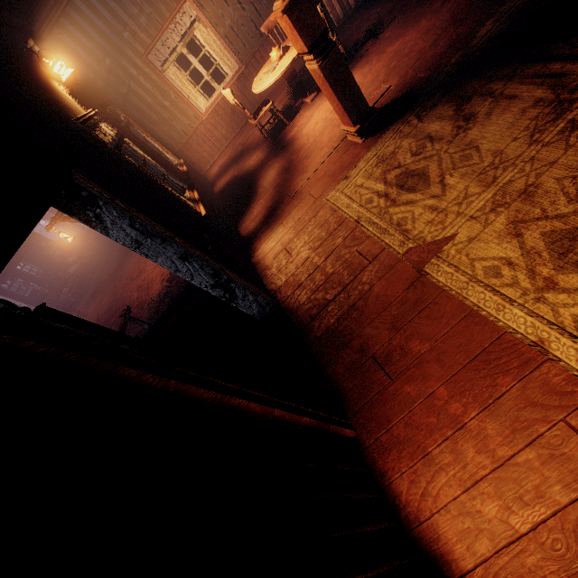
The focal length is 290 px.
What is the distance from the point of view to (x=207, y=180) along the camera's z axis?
753cm

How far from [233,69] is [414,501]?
8619 mm

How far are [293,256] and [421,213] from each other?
1.56 meters

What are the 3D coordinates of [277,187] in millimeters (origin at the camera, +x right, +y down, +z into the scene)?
(-187, -1682, 4785)

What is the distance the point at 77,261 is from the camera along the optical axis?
67.2 ft

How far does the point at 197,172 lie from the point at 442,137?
6.31m

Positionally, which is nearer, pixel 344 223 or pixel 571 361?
pixel 571 361

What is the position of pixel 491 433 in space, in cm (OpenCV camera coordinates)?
(117, 83, 167)

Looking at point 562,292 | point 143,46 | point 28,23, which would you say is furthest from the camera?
point 143,46

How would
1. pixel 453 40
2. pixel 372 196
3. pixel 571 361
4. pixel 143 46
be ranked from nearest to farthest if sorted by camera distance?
pixel 571 361, pixel 372 196, pixel 453 40, pixel 143 46

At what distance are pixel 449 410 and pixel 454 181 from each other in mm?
1928

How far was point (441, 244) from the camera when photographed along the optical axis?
7.82ft

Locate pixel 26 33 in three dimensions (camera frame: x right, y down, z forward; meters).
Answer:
(-4.32, -4.20, 4.75)

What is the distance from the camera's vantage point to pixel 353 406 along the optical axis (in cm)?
226

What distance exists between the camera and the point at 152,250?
8.26ft

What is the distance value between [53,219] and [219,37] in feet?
21.5

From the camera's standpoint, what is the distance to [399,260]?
8.54 feet

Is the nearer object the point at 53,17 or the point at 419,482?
the point at 419,482

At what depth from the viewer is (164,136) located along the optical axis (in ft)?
23.7

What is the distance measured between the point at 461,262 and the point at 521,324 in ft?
2.00

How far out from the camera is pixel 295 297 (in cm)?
327

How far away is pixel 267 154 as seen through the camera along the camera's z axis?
569 centimetres

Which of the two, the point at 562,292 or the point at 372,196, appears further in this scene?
the point at 372,196
